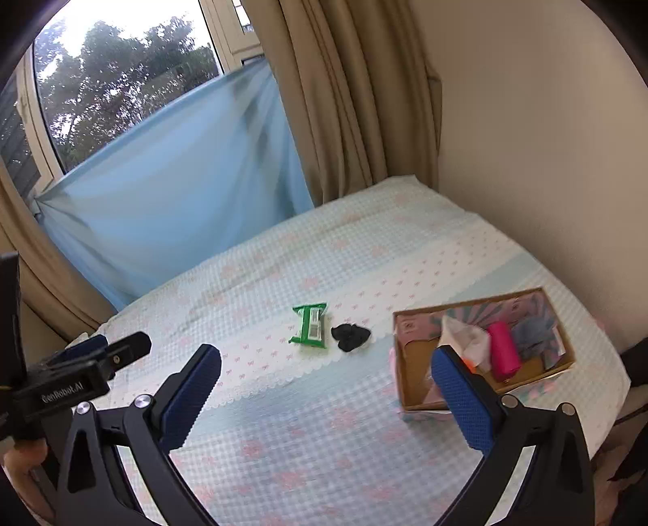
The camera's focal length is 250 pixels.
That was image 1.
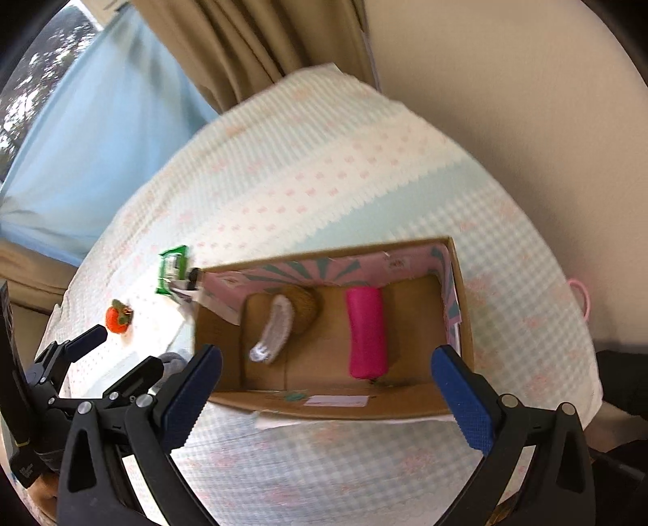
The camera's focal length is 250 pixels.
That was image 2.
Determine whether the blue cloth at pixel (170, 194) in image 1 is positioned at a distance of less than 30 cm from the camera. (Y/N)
N.
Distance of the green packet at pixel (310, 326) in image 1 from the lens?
50.2 cm.
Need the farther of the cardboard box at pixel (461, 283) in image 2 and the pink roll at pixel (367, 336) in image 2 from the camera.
The pink roll.
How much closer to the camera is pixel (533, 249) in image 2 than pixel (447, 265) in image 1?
28.2 cm.
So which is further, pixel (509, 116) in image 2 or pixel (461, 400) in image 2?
Pixel (509, 116) in image 2.
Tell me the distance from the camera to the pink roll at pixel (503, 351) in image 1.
32.3 cm.
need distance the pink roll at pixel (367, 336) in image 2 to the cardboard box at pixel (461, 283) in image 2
11.1 cm.
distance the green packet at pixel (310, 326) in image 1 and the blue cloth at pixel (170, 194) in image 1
79.0 cm.
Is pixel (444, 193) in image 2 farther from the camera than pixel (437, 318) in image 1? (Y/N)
N.
